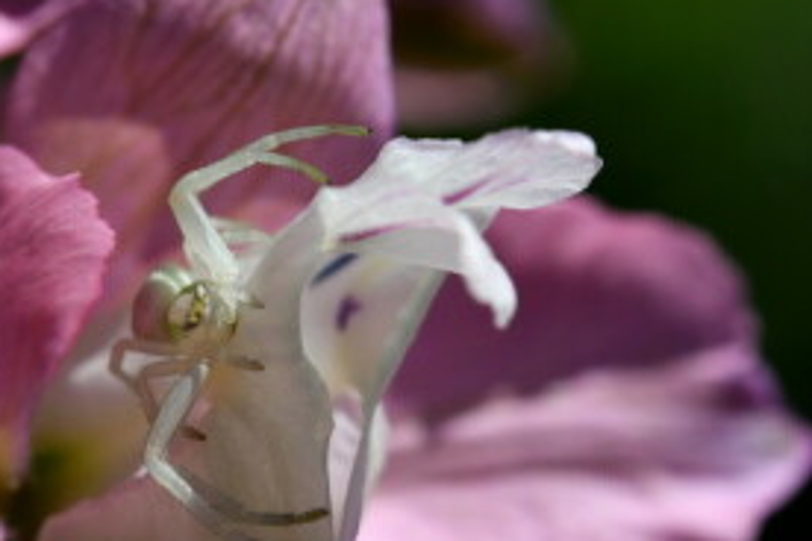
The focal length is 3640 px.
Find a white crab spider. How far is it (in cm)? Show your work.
Position in the image: (204, 339)
Opposite edges: (198, 518), (216, 163)
Span in the image = √((216 - 198)² + (518 - 163)²) = 355 px
Actual span ≈ 1.1 cm
Depth = focal length × actual span / span in the image = 3640 × 1.1 / 355 = 11.3 cm
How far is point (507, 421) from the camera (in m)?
0.132
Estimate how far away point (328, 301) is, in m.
0.117
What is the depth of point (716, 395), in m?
0.135
